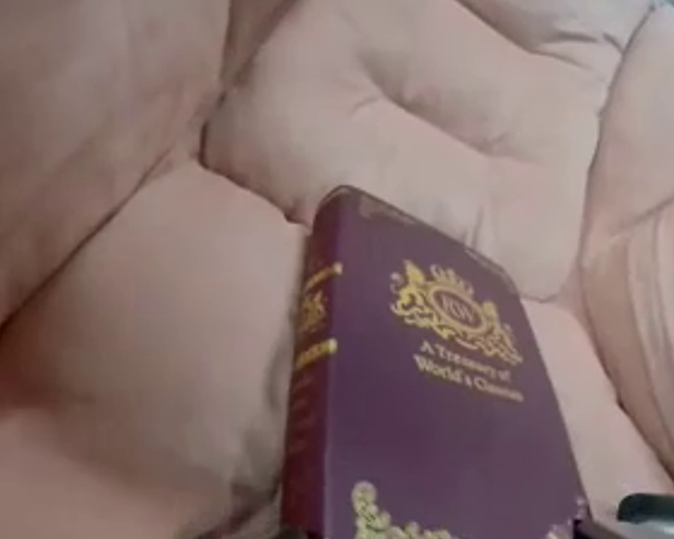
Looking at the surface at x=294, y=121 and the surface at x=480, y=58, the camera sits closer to the surface at x=294, y=121.
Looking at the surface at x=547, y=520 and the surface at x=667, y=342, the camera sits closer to the surface at x=547, y=520.
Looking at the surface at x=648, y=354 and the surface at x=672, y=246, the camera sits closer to the surface at x=648, y=354.
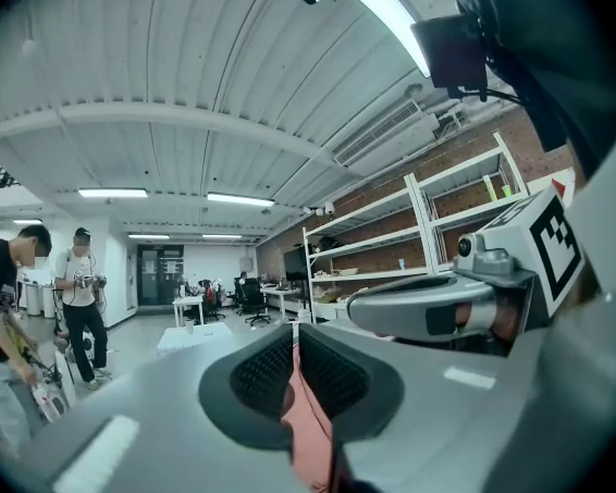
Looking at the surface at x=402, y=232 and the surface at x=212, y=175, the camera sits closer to the surface at x=402, y=232.
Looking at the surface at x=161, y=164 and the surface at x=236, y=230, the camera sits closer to the surface at x=161, y=164.
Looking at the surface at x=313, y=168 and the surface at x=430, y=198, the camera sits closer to the surface at x=430, y=198.
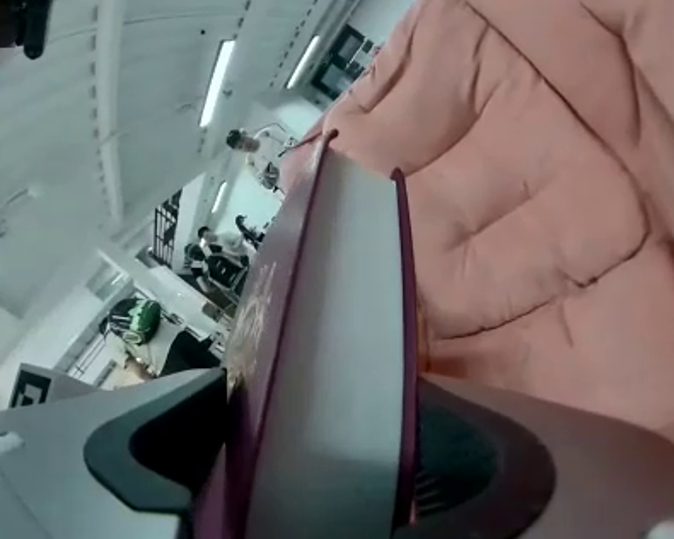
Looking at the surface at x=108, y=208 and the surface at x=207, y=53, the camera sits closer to the surface at x=207, y=53.
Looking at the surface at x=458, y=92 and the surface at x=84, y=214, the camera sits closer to the surface at x=458, y=92.
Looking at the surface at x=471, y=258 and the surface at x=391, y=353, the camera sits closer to the surface at x=391, y=353.
